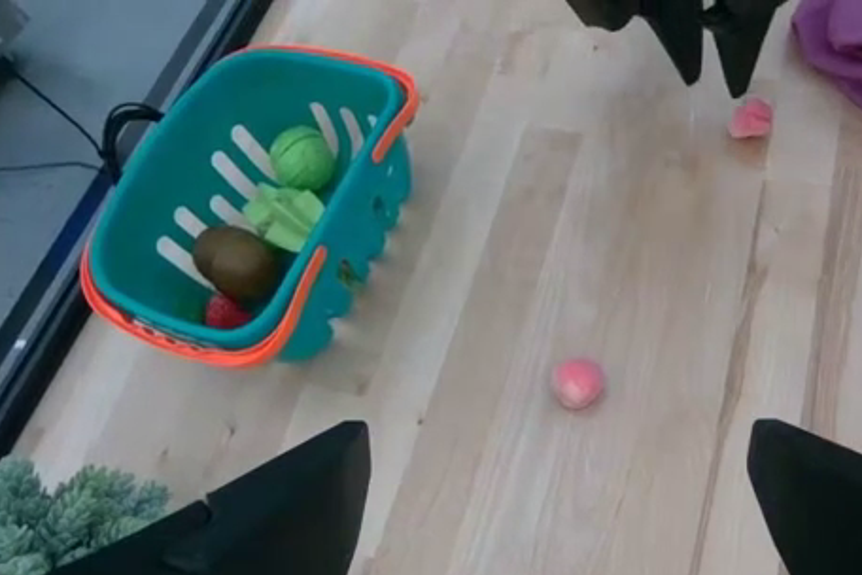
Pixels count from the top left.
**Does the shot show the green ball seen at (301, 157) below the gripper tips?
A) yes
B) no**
B) no

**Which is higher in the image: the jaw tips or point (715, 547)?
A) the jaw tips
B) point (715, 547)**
A) the jaw tips

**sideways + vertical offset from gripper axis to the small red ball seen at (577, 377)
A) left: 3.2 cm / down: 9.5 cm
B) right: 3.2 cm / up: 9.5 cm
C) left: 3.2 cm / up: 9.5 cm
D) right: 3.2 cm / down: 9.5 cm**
D) right: 3.2 cm / down: 9.5 cm

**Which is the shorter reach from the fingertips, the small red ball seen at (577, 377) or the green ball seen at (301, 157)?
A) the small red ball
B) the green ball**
A) the small red ball

